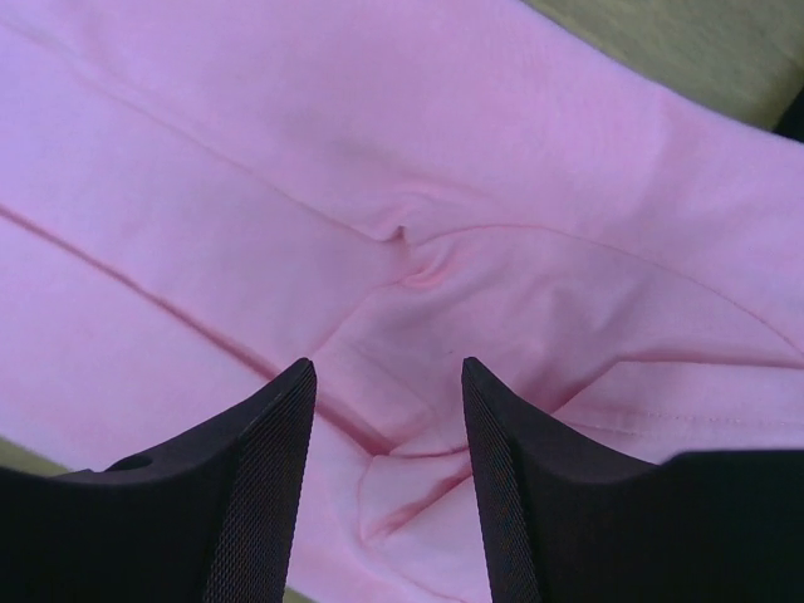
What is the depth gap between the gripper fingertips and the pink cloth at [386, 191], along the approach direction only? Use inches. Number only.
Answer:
2.6
